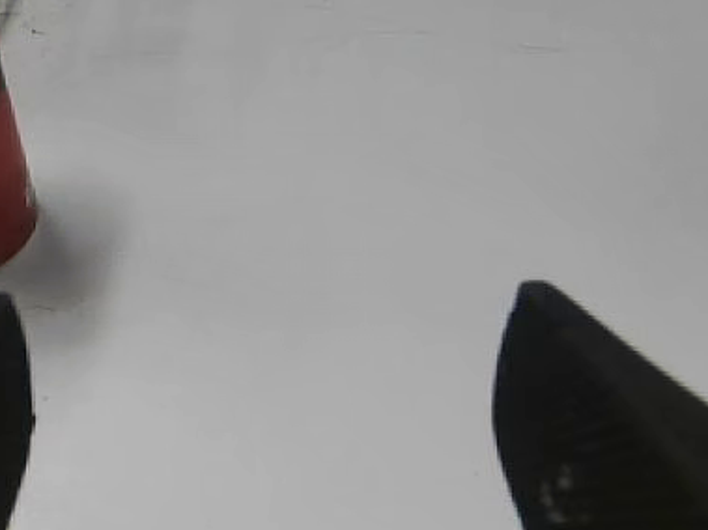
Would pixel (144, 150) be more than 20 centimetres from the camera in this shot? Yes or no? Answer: yes
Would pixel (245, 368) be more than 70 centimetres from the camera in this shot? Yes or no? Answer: no
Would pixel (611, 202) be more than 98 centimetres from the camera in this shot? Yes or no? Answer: no
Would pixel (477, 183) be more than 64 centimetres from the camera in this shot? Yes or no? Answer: no
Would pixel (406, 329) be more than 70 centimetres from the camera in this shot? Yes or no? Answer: no
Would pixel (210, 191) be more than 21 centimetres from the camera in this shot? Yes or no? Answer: yes
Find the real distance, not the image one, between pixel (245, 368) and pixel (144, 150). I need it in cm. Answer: 11.5 centimetres
